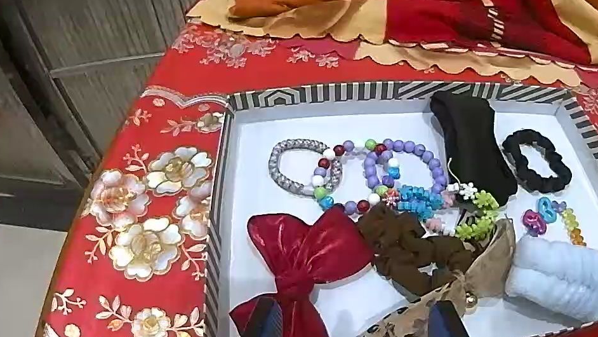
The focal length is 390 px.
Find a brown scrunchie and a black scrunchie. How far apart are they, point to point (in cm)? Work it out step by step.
Brown scrunchie: at (398, 240), depth ≈ 25.7 cm
Black scrunchie: at (532, 182), depth ≈ 30.2 cm
Offset in the image plane ≈ 12.8 cm
Depth offset = 30.2 - 25.7 = 4.5 cm
Distance = √(offset in the image plane² + depth offset²) = √(12.8² + 4.5²) = 13.6 cm
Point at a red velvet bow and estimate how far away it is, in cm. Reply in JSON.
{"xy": [303, 257], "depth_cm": 24.9}
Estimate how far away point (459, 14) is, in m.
0.408
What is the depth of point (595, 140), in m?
0.307
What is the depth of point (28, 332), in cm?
98.8
